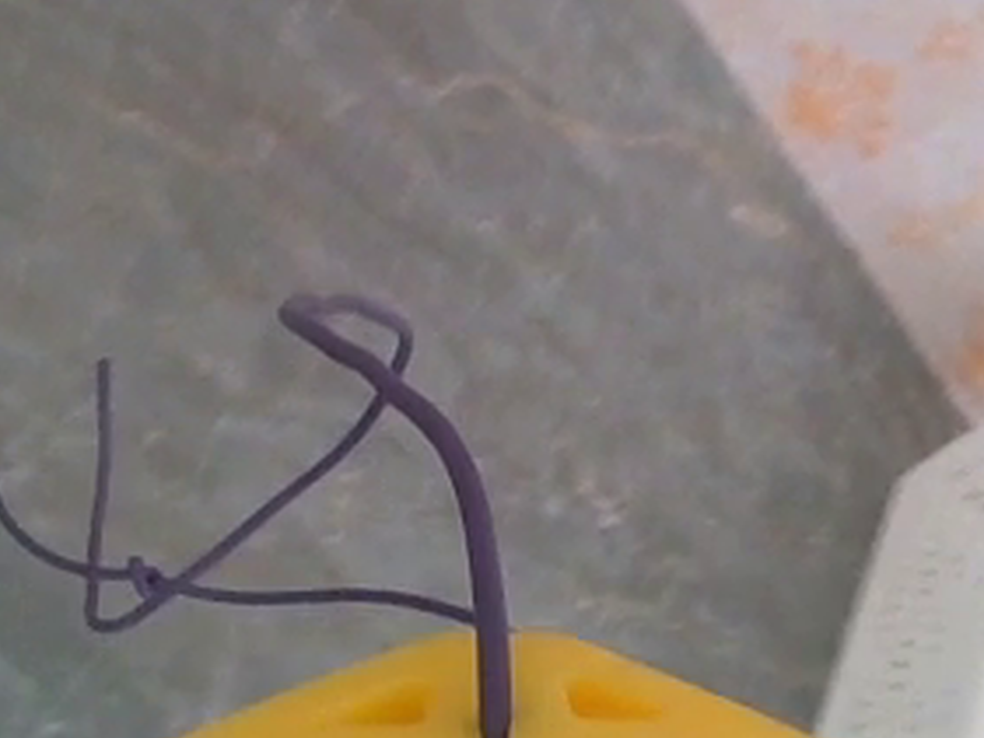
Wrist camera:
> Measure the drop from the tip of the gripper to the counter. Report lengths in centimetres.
27.0
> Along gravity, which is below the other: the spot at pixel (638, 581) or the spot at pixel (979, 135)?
spot at pixel (638, 581)
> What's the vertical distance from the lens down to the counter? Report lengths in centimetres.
34.8
